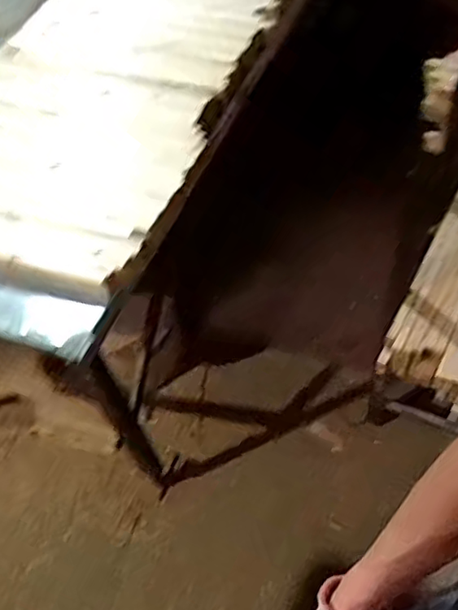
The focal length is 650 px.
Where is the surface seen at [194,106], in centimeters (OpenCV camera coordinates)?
(-6.0, -35.0, 126.9)

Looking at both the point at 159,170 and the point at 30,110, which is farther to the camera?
the point at 30,110

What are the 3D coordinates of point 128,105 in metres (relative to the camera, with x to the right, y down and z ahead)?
(-0.175, -0.345, 1.250)

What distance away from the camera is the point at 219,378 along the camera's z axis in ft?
5.39

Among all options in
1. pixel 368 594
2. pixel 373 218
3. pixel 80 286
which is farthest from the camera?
pixel 373 218

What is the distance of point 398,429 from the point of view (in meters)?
1.47

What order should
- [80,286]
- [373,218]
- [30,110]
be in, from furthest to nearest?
[373,218] → [30,110] → [80,286]

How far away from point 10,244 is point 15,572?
31.19 inches

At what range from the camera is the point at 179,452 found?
1598 millimetres

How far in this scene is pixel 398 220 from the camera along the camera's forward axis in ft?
5.44

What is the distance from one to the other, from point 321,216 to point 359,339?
1.287 ft

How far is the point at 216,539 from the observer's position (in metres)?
1.41

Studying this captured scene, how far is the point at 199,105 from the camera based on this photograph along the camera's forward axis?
50.27 inches

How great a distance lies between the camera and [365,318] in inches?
72.61

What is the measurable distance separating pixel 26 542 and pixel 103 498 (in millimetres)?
209

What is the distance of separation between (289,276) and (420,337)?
2.379ft

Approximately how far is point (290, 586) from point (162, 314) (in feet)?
2.19

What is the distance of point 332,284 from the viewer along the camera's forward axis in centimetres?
180.1

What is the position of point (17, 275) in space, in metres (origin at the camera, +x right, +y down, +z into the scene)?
(-0.352, -0.042, 1.131)

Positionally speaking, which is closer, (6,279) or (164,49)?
(6,279)

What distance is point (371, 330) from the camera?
6.106 feet

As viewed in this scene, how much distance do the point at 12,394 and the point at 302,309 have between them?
821 millimetres

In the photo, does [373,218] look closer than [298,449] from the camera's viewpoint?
No
